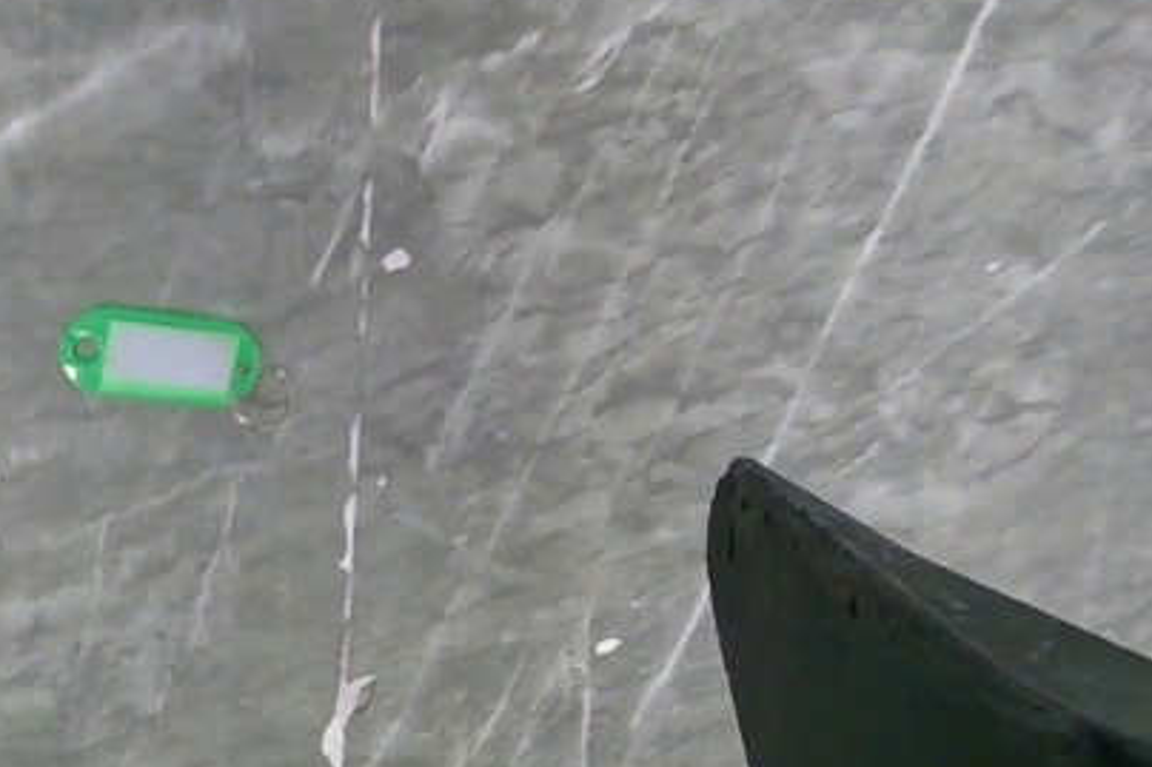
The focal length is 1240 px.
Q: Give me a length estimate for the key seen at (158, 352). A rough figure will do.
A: 5 centimeters.
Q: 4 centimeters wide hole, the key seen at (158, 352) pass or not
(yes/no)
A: Yes.
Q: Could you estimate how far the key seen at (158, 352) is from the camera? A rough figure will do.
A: 30 centimeters.
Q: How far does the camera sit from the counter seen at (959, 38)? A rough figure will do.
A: 36 centimeters.
